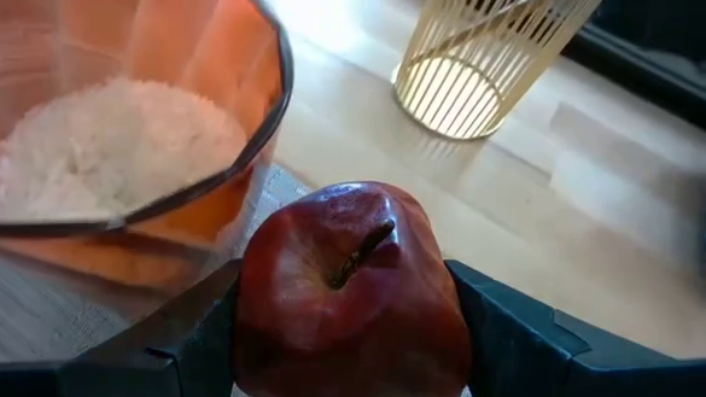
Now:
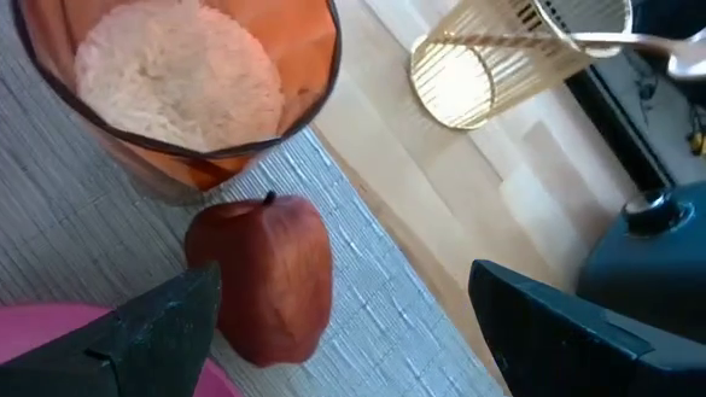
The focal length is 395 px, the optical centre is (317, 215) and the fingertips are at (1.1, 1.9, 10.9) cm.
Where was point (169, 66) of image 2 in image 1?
[103, 153]
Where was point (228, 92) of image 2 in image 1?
[181, 159]
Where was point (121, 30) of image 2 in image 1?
[39, 130]
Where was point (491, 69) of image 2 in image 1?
[479, 66]
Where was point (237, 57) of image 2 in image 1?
[184, 120]
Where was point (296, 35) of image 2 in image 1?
[243, 78]
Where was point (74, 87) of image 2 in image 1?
out of view
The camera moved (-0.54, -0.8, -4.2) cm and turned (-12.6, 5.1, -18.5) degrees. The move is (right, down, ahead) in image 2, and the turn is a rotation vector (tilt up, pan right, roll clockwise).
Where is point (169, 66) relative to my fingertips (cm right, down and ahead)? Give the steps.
Same point in image 1: (103, 153)
Lens distortion: small
Without the rotation = (103, 153) rotated by (12.6, -5.1, 18.5) degrees = (86, -28)
Disparity in y = -28 - 66 = -94 px
Pixels from centre = -28 - 215 = -243 px
Depth = (focal length * move down - pixels from centre * move ahead) / disparity = (395 * (-0.8) - (-243) * (-4.2)) / (-94) = (-316 - 1020.6) / (-94) = -1336.6 / (-94) = 14.2 cm
Right of the camera = (x - centre x) * depth / focal length = (169 - 317) * 14.2 / 395 = -5.3 cm
Down from the camera = (y - centre y) * depth / focal length = (66 - 215) * 14.2 / 395 = -5.4 cm
Offset = (right, down, depth) - fingertips = (-5.3, -5.4, 14.2) - (1.1, 1.9, 10.9) = (-6.4, -7.3, 3.3) cm
Between the fingers? no
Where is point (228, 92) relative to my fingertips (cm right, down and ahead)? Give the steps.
Same point in image 1: (181, 159)
Lens distortion: small
Without the rotation = (181, 159) rotated by (12.6, -5.1, 18.5) degrees = (172, 12)
Disparity in y = 12 - 92 = -80 px
Pixels from centre = 12 - 215 = -203 px
Depth = (focal length * move down - pixels from centre * move ahead) / disparity = (395 * (-0.8) - (-203) * (-4.2)) / (-80) = (-316 - 852.6) / (-80) = -1168.6 / (-80) = 14.6 cm
Right of the camera = (x - centre x) * depth / focal length = (228 - 317) * 14.6 / 395 = -3.3 cm
Down from the camera = (y - centre y) * depth / focal length = (92 - 215) * 14.6 / 395 = -4.5 cm
Offset = (right, down, depth) - fingertips = (-3.3, -4.5, 14.6) - (1.1, 1.9, 10.9) = (-4.4, -6.4, 3.7) cm
Between the fingers? no
